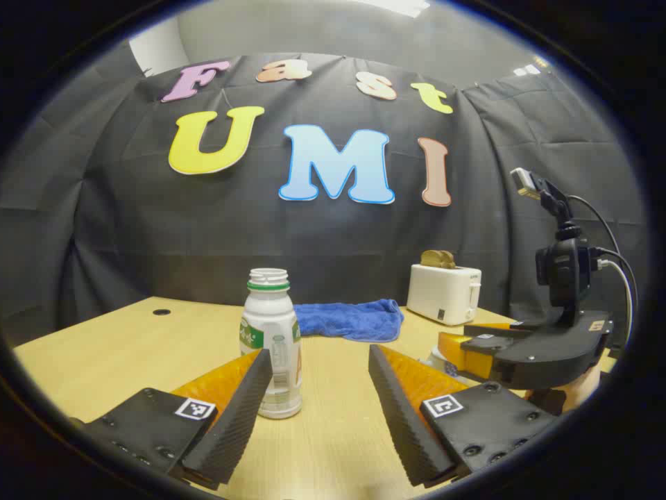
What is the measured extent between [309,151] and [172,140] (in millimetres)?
529

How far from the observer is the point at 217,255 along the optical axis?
615 millimetres

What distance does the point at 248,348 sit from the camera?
18.1 centimetres

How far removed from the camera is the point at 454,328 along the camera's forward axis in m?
0.488

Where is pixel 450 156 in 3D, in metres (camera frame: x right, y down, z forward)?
(0.497, -0.438, 0.755)

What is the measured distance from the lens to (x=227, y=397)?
75 millimetres

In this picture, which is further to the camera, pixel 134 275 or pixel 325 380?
pixel 134 275

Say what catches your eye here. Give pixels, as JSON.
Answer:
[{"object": "white uncapped water bottle", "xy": [272, 340]}]

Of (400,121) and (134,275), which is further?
(400,121)

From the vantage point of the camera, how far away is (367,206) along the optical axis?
0.688 metres

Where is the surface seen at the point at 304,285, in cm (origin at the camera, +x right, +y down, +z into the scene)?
(-8.4, 12.0, 65.4)

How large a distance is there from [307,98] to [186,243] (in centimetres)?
73.5

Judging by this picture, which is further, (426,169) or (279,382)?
(426,169)

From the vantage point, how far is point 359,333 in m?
0.465

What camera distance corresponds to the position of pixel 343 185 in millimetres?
677

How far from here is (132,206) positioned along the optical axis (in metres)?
0.546

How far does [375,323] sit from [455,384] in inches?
17.35

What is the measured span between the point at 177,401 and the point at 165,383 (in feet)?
0.934
